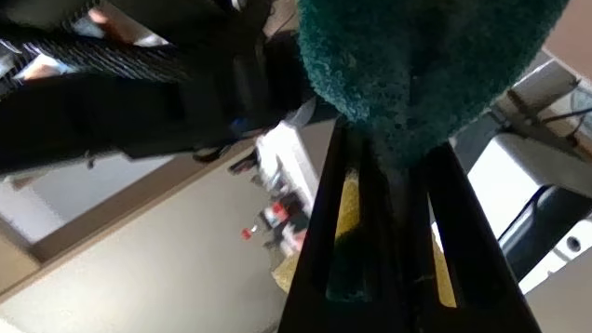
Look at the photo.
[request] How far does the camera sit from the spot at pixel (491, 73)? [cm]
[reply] 9.4
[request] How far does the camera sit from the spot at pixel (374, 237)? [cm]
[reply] 9.4
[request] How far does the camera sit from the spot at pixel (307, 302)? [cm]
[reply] 8.5
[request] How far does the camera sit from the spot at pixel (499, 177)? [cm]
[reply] 43.2
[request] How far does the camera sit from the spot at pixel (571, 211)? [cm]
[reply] 40.3
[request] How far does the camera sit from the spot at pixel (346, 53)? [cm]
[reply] 9.6
